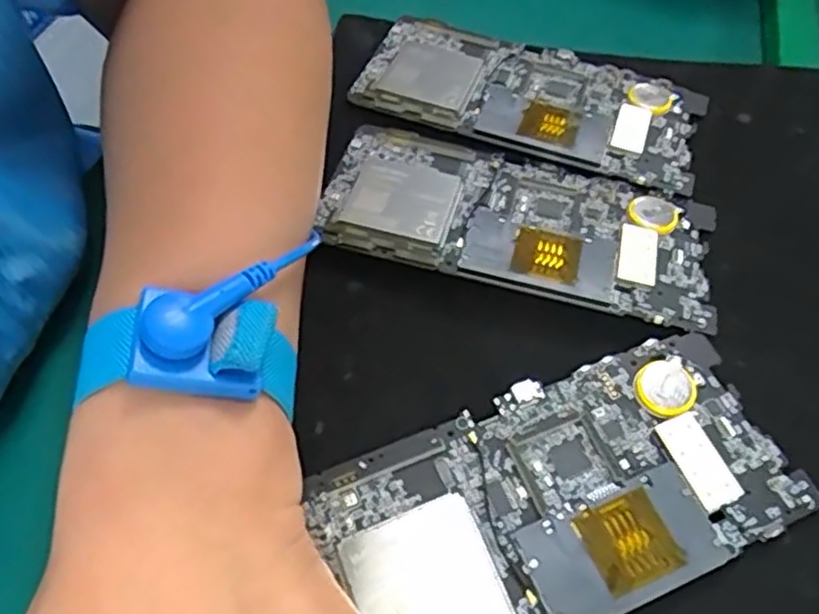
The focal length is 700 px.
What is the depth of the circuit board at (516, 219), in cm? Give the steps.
Opposite edges: (323, 191), (709, 284)
Physical size ≈ 15.6 cm
Size in the image = √((709 − 323)² + (284 − 191)²) = 397 px
Depth = focal length × physical size ÷ size in the image = 700 × 15.6 ÷ 397 = 27.5 cm
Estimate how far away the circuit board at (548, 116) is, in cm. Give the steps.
Opposite edges: (365, 64), (691, 157)
Physical size ≈ 15.4 cm
Size in the image = √((691 − 365)² + (157 − 64)²) = 339 px
Depth = focal length × physical size ÷ size in the image = 700 × 15.4 ÷ 339 = 31.8 cm
